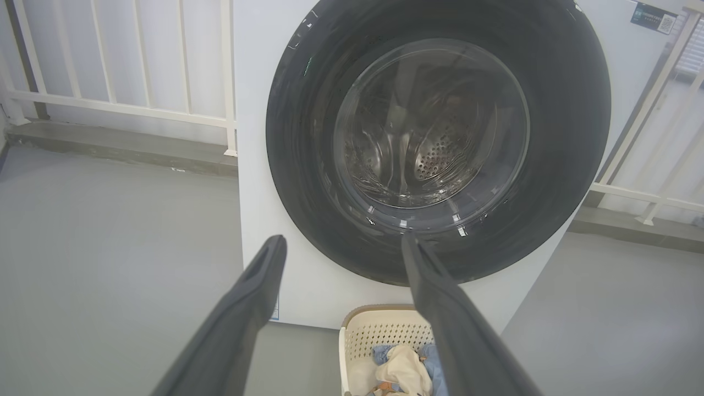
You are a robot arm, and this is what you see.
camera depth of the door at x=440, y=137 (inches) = 18
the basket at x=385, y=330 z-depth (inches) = 23
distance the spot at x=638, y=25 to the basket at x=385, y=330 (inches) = 25
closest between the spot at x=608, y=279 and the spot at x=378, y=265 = spot at x=378, y=265
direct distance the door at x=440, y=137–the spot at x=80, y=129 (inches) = 72
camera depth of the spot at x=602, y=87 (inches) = 13
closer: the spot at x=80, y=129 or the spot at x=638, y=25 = spot at x=638, y=25
